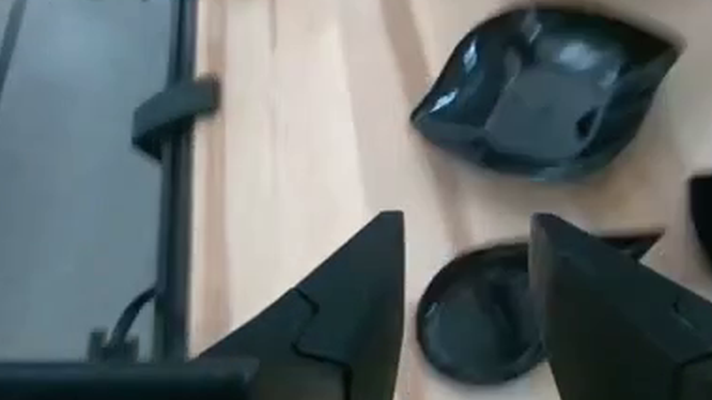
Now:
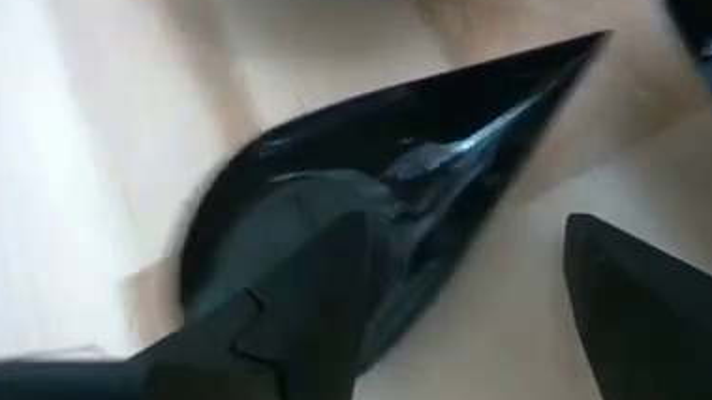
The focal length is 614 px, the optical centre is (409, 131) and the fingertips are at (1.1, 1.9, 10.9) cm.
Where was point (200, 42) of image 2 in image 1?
[444, 188]
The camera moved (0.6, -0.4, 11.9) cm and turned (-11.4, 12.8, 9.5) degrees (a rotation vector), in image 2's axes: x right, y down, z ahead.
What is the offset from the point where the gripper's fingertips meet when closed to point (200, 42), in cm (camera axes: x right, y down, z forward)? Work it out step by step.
In image 1: (444, 188)
Lens distortion: small
Corrected for the turn = (444, 188) rotated by (11.4, -12.8, -9.5) degrees = (305, 70)
Disparity in x = 305 - 200 = 105 px
Pixels from centre = 305 - 409 = -104 px
Depth = (focal length × move right - pixels from centre × move ahead) / disparity = (614 × 0.6 - (-104) × 11.9) / 105 = (368.4 - (-1237.6)) / 105 = 1606 / 105 = 15.3 cm
Right of the camera = (x - centre x) × depth / focal length = (200 - 409) × 15.3 / 614 = -5.2 cm
Down from the camera = (y - centre y) × depth / focal length = (42 - 131) × 15.3 / 614 = -2.2 cm
Offset = (right, down, depth) - fingertips = (-5.2, -2.2, 15.3) - (1.1, 1.9, 10.9) = (-6.3, -4.1, 4.4) cm
Between the fingers? no
